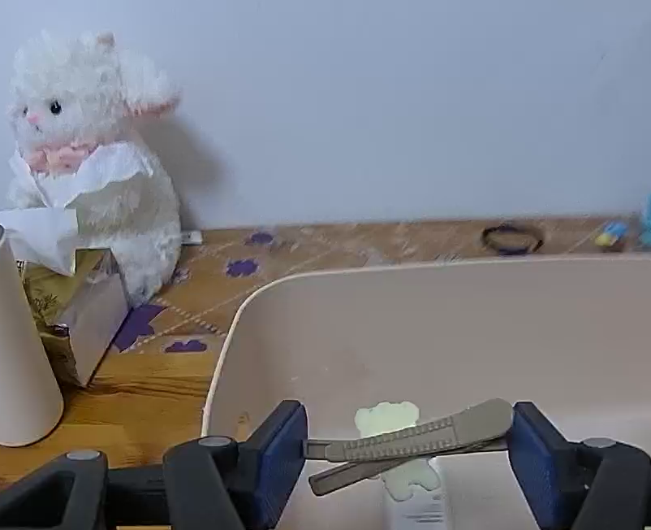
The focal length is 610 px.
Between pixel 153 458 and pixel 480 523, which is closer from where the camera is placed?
pixel 480 523

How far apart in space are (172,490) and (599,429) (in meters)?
0.333

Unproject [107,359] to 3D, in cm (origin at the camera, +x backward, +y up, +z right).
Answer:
(-44.3, -7.2, -17.0)

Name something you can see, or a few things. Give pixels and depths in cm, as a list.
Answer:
- white plush lamb (91, 162): 45.0 cm
- grey hair clip (416, 445): 14.3 cm
- basket floor (489, 525): 30.0 cm
- tissue box (84, 299): 42.1 cm
- beige plastic basket (489, 275): 31.2 cm

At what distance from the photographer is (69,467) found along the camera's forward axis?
9.3 cm

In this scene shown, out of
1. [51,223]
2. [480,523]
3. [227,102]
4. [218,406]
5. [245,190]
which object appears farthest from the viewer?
[245,190]

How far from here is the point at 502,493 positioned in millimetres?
317

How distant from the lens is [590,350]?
1.101 feet

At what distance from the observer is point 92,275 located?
1.435 feet

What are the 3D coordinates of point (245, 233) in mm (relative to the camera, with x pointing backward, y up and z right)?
(-608, 31, -81)

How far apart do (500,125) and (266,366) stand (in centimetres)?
38.7

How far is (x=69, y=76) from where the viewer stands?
0.438 meters

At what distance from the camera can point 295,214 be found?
620 mm

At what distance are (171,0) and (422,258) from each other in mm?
335

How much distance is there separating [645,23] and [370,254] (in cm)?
36.9

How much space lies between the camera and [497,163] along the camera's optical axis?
1.956 feet

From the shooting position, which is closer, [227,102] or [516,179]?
[227,102]

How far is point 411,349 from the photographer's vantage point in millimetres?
330
